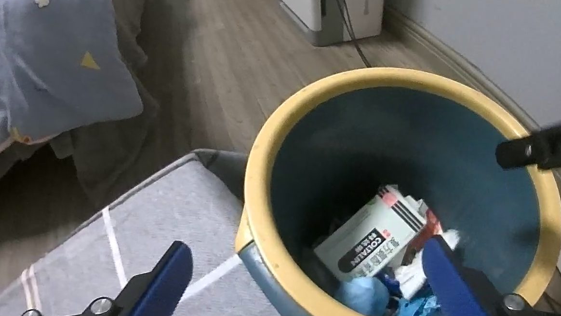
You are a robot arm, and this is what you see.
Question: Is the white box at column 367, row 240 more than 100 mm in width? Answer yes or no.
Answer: no

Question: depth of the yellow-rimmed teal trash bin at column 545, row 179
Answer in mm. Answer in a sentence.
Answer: The distance from the camera to the yellow-rimmed teal trash bin at column 545, row 179 is 192 mm.

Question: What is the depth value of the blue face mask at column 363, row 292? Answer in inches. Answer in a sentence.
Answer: In camera coordinates, the blue face mask at column 363, row 292 has a depth of 10.7 in.

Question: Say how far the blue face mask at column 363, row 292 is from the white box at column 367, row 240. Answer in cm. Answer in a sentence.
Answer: The actual distance between the blue face mask at column 363, row 292 and the white box at column 367, row 240 is close to 7.4 cm.

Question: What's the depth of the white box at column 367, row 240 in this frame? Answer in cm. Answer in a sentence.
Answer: The white box at column 367, row 240 lies at roughly 33.3 cm from the camera.

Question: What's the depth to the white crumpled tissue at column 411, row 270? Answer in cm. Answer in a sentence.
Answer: The distance from the camera to the white crumpled tissue at column 411, row 270 is 32.6 cm.

